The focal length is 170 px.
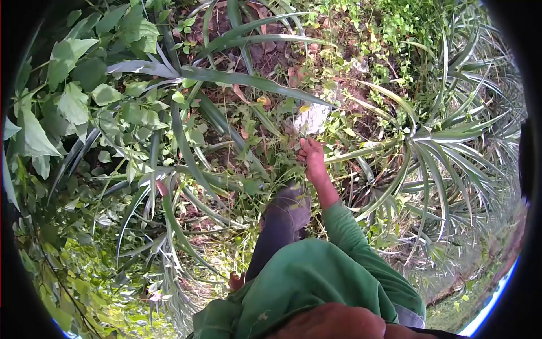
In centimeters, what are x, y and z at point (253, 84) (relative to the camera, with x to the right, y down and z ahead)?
(-2.8, -14.7, 30.6)

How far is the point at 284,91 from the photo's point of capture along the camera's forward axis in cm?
29.4

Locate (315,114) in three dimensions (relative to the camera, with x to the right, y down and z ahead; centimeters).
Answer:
(18.8, -18.9, 66.3)

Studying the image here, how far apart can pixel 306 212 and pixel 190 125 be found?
60.9 centimetres

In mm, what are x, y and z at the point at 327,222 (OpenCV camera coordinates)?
(160, 165, 433)

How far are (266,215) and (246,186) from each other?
0.450 feet

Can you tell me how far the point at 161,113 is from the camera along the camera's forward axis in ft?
1.79

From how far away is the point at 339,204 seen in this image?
0.42m

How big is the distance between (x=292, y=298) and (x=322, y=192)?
30.3cm

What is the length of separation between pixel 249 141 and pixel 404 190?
907mm

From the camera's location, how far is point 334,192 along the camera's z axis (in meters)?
0.44

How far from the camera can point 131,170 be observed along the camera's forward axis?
408 millimetres

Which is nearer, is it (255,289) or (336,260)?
(255,289)

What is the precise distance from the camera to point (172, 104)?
52.9 centimetres

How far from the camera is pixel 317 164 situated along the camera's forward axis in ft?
1.47

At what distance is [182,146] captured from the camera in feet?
1.53

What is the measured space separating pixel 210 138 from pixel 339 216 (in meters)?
0.64

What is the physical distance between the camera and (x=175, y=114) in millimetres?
494

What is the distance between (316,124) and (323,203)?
0.36 m
